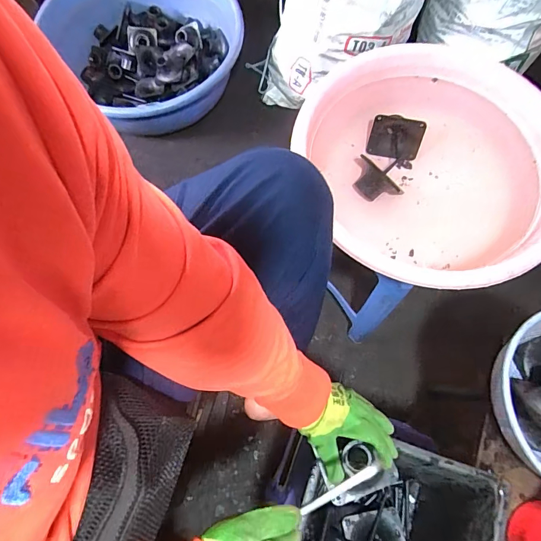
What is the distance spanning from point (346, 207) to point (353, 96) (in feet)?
0.65

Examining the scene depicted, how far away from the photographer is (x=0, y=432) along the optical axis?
0.494ft

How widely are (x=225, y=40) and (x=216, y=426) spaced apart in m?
1.24

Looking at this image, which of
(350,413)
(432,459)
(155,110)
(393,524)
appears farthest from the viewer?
(155,110)

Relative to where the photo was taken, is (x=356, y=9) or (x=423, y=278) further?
(x=356, y=9)

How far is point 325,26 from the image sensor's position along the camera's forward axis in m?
1.06

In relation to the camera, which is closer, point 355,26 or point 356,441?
point 356,441

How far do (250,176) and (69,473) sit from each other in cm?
28.1

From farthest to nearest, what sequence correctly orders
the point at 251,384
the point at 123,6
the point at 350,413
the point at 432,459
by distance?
the point at 123,6, the point at 432,459, the point at 350,413, the point at 251,384

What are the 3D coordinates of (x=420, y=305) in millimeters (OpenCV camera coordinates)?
(399, 92, 1020)

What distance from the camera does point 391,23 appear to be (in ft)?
3.40

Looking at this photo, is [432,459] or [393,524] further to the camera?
[393,524]

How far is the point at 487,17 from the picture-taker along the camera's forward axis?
1.07m

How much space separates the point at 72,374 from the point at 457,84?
77.8 centimetres

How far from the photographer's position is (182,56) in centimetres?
126.1

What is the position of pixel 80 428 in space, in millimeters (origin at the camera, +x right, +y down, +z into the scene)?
(-98, 81, 197)

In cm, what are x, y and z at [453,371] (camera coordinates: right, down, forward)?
(45.6, 25.2, 95.4)

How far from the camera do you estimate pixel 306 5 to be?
1071 mm

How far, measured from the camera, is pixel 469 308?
38.22 inches

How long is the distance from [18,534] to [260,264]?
286mm

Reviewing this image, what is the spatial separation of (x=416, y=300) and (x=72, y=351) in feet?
3.22

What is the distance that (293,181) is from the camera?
39.2 cm

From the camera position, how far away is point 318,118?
64.7cm
